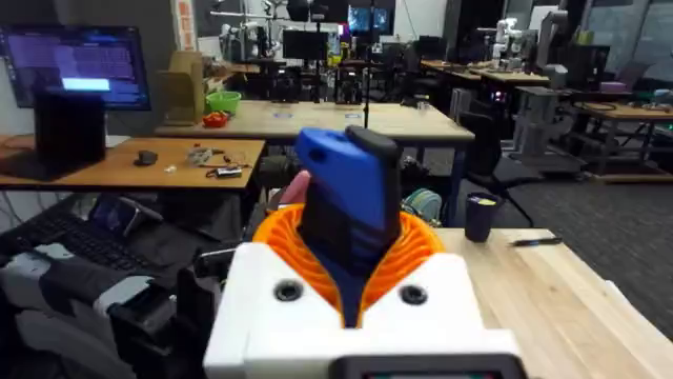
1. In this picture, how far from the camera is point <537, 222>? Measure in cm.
Roughly 277 centimetres from the viewpoint.
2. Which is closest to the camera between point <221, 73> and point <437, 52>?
Point <221, 73> is in front.
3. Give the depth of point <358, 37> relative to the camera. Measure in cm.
Estimated at 503 centimetres.
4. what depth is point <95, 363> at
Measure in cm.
Roughly 42 centimetres.
